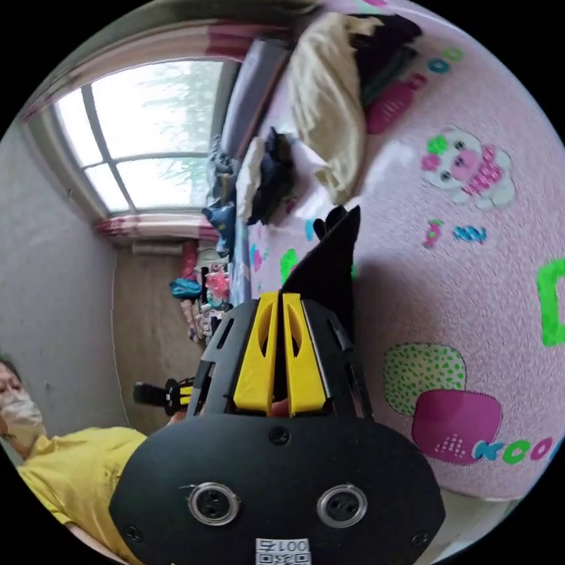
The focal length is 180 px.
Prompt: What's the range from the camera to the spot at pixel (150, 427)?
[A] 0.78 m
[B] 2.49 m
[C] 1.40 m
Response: [B] 2.49 m

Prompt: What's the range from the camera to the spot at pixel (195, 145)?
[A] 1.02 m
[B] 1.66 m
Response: [B] 1.66 m

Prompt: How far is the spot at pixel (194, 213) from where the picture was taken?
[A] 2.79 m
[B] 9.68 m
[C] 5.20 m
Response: [A] 2.79 m

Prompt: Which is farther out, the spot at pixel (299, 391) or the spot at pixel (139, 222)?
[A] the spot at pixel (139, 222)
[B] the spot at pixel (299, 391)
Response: [A] the spot at pixel (139, 222)

